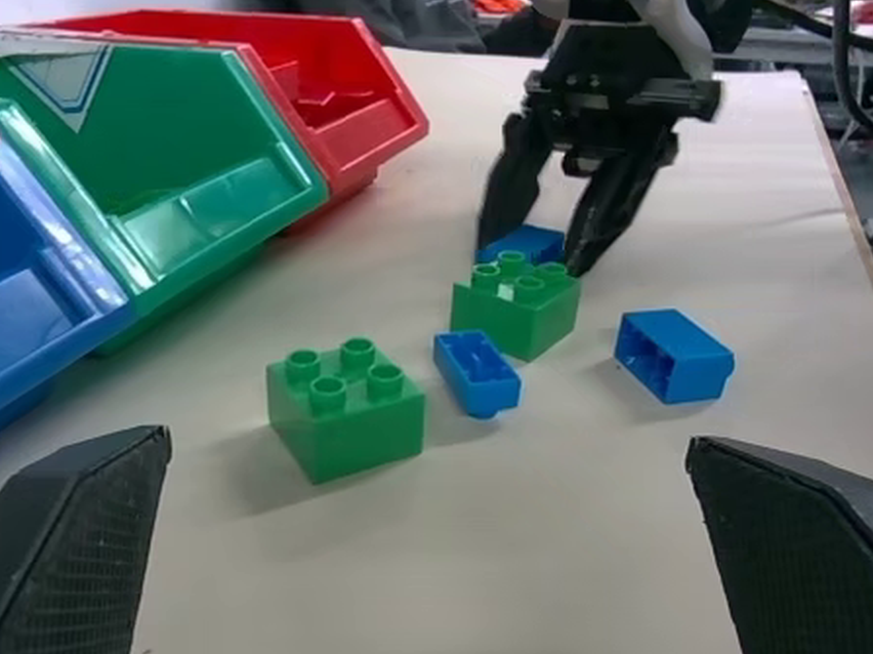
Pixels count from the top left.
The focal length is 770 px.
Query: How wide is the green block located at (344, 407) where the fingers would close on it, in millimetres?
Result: 41 millimetres
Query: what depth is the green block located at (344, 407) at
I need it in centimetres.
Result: 19.1 centimetres
